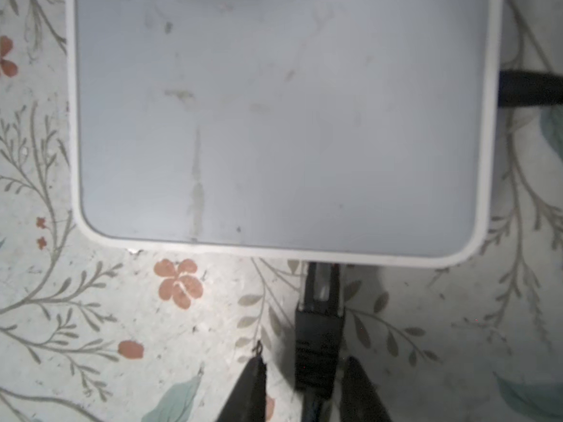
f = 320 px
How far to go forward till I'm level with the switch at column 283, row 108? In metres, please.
0.016

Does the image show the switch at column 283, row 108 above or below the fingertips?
above

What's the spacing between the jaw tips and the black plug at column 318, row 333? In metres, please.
0.015

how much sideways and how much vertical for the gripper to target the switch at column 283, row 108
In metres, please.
0.004 left, 0.069 up

